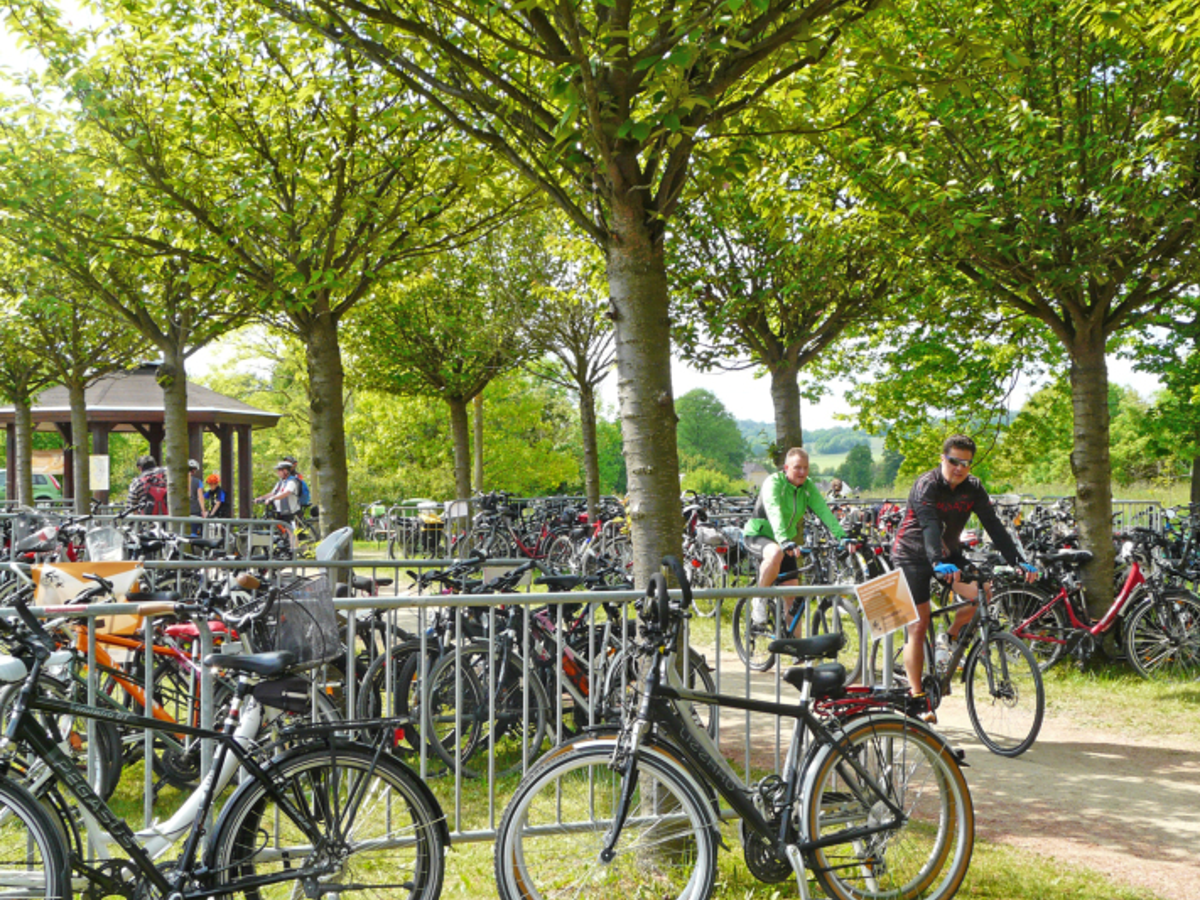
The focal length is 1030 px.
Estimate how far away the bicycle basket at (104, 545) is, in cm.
692.8
